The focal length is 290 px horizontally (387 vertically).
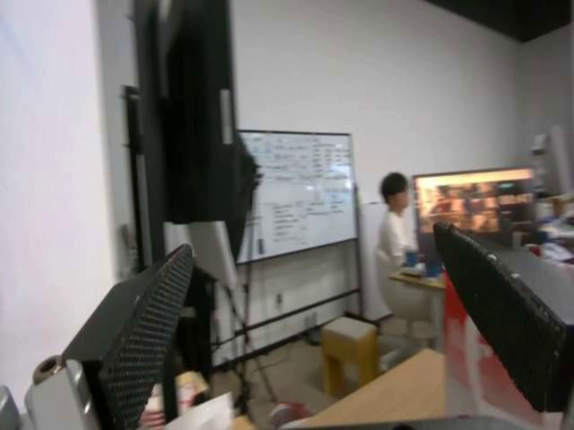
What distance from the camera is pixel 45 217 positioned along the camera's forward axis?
1.518 feet

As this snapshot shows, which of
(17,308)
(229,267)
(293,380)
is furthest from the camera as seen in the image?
(293,380)

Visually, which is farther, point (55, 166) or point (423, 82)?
point (423, 82)

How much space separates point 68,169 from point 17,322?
0.191m

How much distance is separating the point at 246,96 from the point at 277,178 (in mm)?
625

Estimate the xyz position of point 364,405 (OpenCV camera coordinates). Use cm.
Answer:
(20.6, 36.1, 75.2)

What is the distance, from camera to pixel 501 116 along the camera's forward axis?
15.595ft

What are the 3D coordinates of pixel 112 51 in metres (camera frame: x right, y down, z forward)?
(-1.275, -0.937, 2.141)

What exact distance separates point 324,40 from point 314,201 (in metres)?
1.293

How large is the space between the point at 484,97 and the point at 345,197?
3.102 meters

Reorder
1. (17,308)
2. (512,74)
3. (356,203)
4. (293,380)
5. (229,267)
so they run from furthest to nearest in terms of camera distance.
(512,74) → (356,203) → (293,380) → (229,267) → (17,308)

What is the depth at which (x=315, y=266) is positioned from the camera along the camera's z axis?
319.3cm

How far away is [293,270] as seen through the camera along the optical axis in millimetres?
3038

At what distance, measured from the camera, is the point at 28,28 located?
17.81 inches

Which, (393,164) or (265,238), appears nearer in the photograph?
(265,238)

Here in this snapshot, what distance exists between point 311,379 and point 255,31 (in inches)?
93.38

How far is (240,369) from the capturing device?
8.677 feet

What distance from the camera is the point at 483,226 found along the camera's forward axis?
1.505 metres

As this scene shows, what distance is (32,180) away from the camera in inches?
17.88

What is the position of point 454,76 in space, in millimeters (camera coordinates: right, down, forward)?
(2433, -1540, 4128)

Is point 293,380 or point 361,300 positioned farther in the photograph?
point 361,300

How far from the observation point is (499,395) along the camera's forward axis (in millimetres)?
467

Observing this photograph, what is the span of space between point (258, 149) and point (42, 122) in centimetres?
215.0
